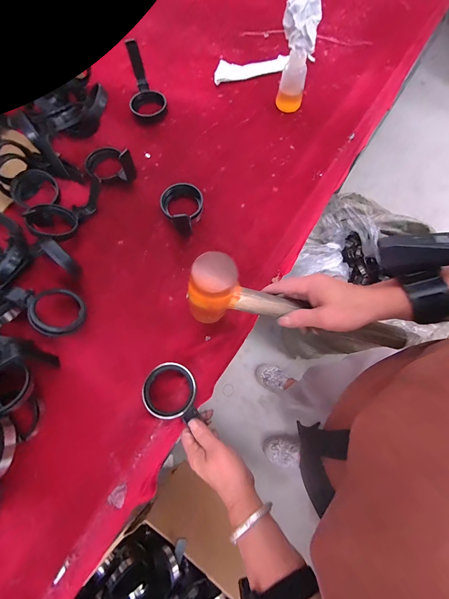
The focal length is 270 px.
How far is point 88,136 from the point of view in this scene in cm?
52.2

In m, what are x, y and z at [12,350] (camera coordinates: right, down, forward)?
(-0.269, 0.064, 0.337)

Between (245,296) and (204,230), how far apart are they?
181 mm

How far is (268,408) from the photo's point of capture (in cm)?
105.2

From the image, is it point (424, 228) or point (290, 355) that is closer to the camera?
point (424, 228)

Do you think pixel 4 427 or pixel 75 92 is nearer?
pixel 4 427

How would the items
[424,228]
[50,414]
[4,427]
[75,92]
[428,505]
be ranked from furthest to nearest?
[424,228] → [75,92] → [50,414] → [4,427] → [428,505]

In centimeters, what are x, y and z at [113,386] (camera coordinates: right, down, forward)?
(-15.9, 12.5, 38.1)

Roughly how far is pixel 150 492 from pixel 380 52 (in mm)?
1012

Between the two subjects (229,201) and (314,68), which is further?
(314,68)

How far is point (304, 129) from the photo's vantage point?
0.527 meters

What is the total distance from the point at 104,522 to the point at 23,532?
0.326ft

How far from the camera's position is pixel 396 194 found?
1505 mm

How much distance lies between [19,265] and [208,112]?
454 millimetres

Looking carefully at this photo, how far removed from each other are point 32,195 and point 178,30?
1.767 ft

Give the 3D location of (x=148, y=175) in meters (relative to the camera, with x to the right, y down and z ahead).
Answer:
(-0.141, -0.229, 0.491)

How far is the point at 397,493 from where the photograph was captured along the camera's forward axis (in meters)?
0.173

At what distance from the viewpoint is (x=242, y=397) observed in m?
1.061

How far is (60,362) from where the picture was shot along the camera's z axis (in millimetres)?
386

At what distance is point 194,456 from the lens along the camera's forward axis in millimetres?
341

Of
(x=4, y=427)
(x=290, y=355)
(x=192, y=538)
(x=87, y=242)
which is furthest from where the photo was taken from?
(x=290, y=355)

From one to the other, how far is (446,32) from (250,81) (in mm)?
2308

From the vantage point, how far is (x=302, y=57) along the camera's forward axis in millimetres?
457
